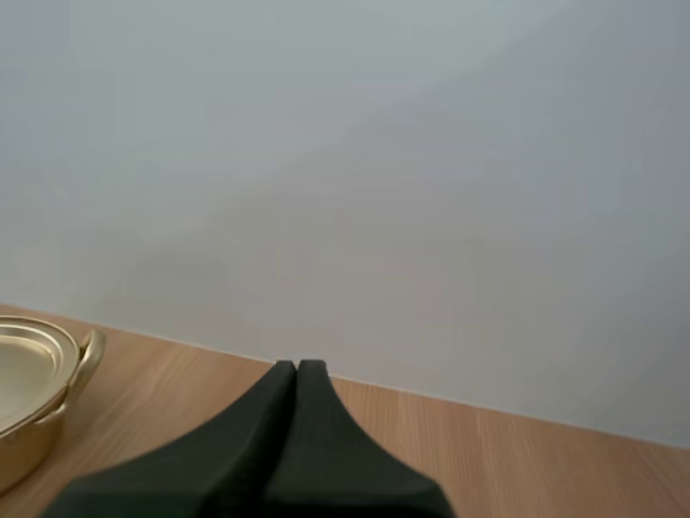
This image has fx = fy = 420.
- Is the pot at pixel (27, 398) nearer than 52 cm to the camera or not?
(A) No (B) Yes
- (B)
- Out of the spot at pixel (302, 120) and the spot at pixel (494, 395), which is closer in?
(A) the spot at pixel (302, 120) (B) the spot at pixel (494, 395)
- (A)
- The spot at pixel (68, 261) from the pot at pixel (27, 398), distance?
(A) 40.2 cm (B) 21.8 cm
- (B)
- The spot at pixel (496, 459) and the spot at pixel (68, 261): which of them is farther from the lens?
(A) the spot at pixel (496, 459) (B) the spot at pixel (68, 261)
- (B)
- How far into the scene is the spot at pixel (126, 207), counting from the camera?
(A) 154.7 cm (B) 43.3 cm (C) 66.2 cm (D) 101.2 cm
- (B)
